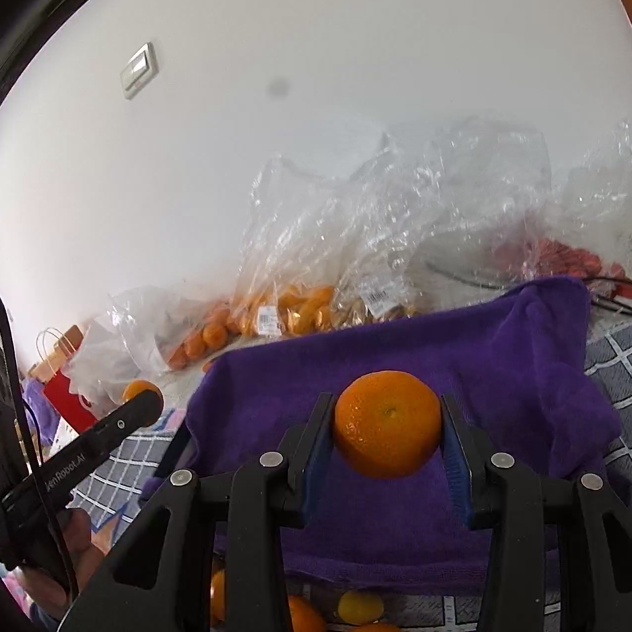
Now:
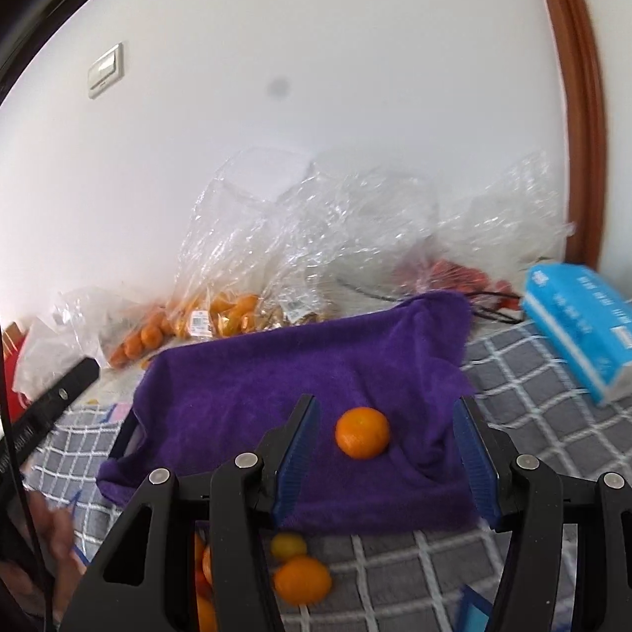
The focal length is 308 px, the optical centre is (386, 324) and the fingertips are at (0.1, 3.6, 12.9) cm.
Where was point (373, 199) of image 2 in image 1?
[466, 165]
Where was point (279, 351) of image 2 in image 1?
[362, 352]
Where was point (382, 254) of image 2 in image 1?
[483, 231]
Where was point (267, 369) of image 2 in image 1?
[347, 374]
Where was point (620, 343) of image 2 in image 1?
out of view
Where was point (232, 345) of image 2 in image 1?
[303, 345]
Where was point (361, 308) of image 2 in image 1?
[459, 299]
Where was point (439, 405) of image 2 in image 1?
[569, 427]
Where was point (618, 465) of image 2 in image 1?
out of view
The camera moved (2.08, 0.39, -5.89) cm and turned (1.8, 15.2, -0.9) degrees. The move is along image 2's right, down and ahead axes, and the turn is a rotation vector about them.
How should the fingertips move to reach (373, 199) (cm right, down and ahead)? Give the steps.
Match in image 1: (466, 165)
Lens distortion: too large to triangulate
Depth ≈ 25.0 cm
Right of the camera ≈ -1.2 cm
Down from the camera ≈ -10.8 cm
From the fingertips = (right, down, depth) − fingertips = (-1.2, -10.8, 25.0) − (0.1, 3.6, 12.9) = (-1.3, -14.4, 12.1) cm
Would the fingertips close on that exact spot? no
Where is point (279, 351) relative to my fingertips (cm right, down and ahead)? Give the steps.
Match in image 1: (362, 352)
Lens distortion: too large to triangulate
Depth ≈ 32.3 cm
Right of the camera ≈ -11.8 cm
Down from the camera ≈ 3.0 cm
From the fingertips = (right, down, depth) − fingertips = (-11.8, 3.0, 32.3) − (0.1, 3.6, 12.9) = (-11.9, -0.6, 19.4) cm
Would the fingertips close on that exact spot? no
